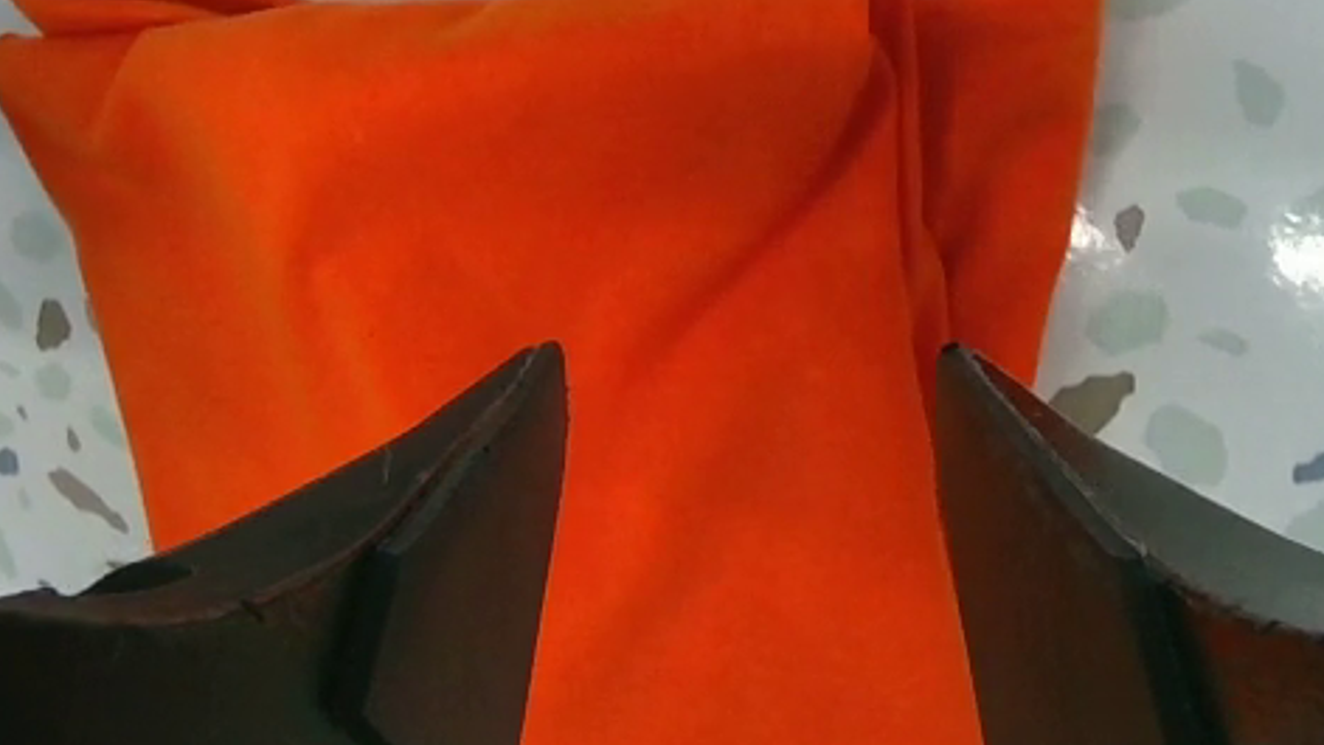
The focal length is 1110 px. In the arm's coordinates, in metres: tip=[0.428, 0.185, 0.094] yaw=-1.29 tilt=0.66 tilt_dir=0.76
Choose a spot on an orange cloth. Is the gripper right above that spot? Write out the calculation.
Orange cloth: at (754, 175)
Spot straight below the gripper: (846, 261)
Gap right in the picture ≈ -0.015 m
Gap up in the picture ≈ 0.015 m
Picture right, in the arm's axes = (cos(yaw), sin(yaw)) = (cos(-1.29), sin(-1.29)) = (0.277, -0.961)
Picture up, in the arm's axes = (-sin(yaw), cos(yaw)) = (0.961, 0.277)
Move = gap right × picture right + gap up × picture up = -0.015 × (0.277, -0.961) + 0.015 × (0.961, 0.277) = (0.010, 0.019) m
Goal = tip + move = (0.428, 0.185) + (0.010, 0.019) = (0.438, 0.204) m
Length of the move = √(0.010² + 0.019²) = 0.021 m
Lined up (within 0.02 m)? 0.021 ≥ 0.02, so no
